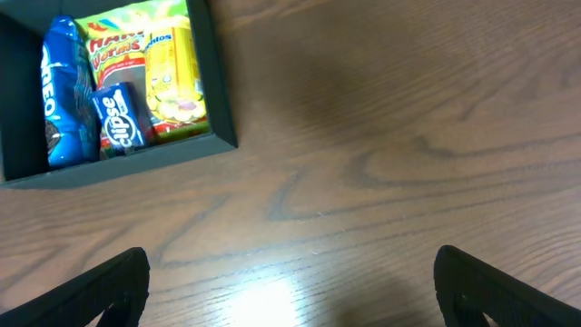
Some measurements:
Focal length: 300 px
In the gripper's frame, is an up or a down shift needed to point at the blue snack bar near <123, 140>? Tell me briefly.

You'd move down.

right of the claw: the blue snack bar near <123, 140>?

no

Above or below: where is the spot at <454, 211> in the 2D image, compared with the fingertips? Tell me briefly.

The spot at <454, 211> appears above the fingertips in the 2D image.

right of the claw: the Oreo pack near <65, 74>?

no

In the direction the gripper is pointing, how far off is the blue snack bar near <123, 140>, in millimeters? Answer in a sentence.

Only counting the approach direction, the blue snack bar near <123, 140> is forward of the fingertip plane by 199 millimeters.

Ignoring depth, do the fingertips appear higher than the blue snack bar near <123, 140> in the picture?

No.

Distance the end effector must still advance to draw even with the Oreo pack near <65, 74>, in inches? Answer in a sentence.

The Oreo pack near <65, 74> lies ahead of the gripper tips, along the gripper axis, by 9.8 inches.

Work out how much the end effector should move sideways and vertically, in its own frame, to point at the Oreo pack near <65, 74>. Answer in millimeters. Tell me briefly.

You'd move 239 millimeters left and 27 millimeters up.

